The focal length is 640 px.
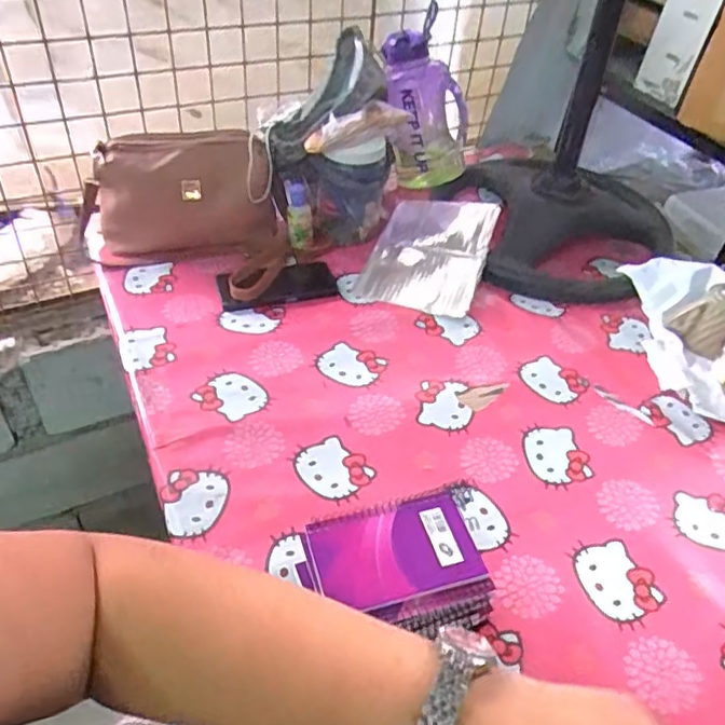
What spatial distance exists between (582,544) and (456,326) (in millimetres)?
343

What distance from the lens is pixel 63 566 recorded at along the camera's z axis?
0.316 metres

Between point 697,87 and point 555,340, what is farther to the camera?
point 697,87

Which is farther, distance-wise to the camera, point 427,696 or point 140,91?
point 140,91

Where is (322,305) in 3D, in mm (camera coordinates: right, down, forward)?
(-57, -79, 898)

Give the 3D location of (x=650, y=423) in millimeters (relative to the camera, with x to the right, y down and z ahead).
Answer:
(349, 74, 779)

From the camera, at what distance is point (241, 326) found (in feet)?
2.799

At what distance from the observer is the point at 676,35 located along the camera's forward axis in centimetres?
103.9

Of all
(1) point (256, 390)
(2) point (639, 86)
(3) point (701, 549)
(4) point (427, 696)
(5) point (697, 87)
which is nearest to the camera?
(4) point (427, 696)

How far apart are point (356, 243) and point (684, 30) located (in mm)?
630

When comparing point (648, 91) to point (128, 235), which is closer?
point (128, 235)

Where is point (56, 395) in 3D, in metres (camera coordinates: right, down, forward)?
(-0.537, 0.058, 1.127)

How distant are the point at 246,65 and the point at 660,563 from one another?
897 millimetres

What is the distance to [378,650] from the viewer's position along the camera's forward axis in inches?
11.58

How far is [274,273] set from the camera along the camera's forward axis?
946mm

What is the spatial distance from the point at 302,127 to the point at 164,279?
323 millimetres

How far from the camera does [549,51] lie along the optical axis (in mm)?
1228

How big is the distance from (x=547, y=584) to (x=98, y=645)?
44.8 centimetres

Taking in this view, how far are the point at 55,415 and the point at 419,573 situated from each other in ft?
2.903

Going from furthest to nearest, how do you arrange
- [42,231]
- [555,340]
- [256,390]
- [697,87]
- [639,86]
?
[42,231] → [639,86] → [697,87] → [555,340] → [256,390]

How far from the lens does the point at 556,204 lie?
3.443 ft

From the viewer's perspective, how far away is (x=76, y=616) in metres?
0.299

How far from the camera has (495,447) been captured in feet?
2.421
